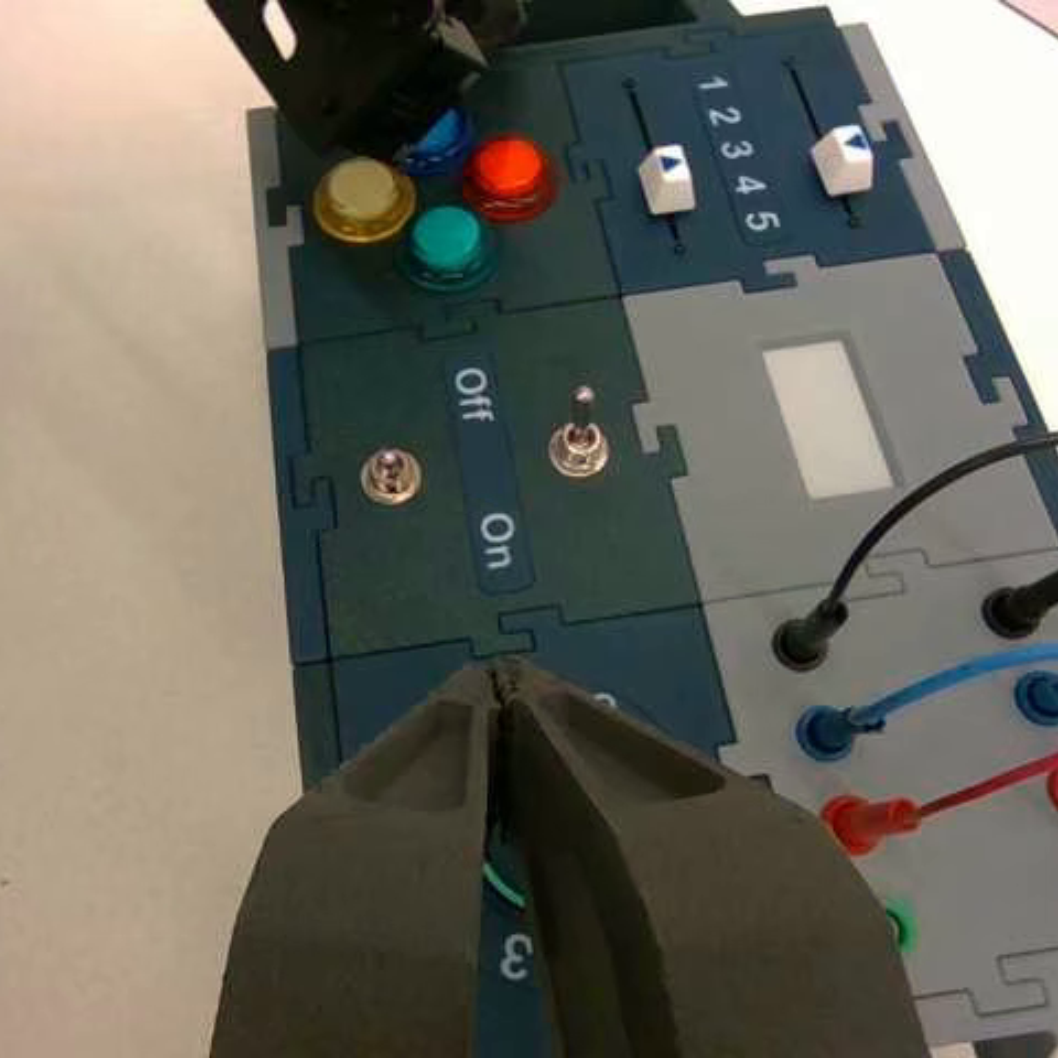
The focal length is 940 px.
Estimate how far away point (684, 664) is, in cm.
24.5
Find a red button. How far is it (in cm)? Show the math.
Location: (505, 175)
Edge pixels: (466, 179), (554, 179)
Size in the image = 554 − 466 = 88 px
Actual size ≈ 2.9 cm
Distance from the camera = focal length × actual size ÷ size in the image = 940 × 2.9 ÷ 88 = 31.0 cm
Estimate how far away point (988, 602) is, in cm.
24.5
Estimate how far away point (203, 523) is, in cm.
36.4
